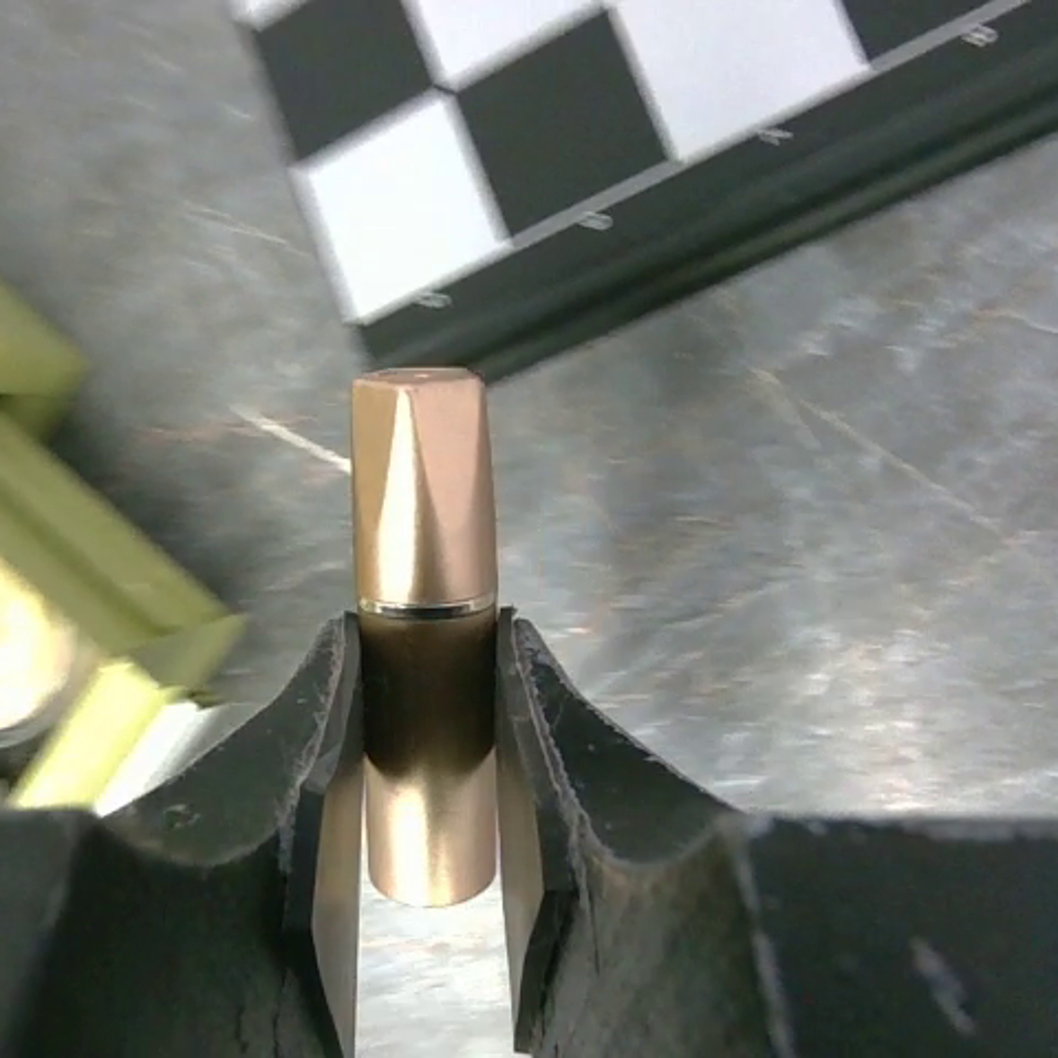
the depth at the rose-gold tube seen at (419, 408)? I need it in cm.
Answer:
12.2cm.
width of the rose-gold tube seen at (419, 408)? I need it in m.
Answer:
0.018m.
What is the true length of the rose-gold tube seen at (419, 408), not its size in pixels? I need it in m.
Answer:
0.075m.
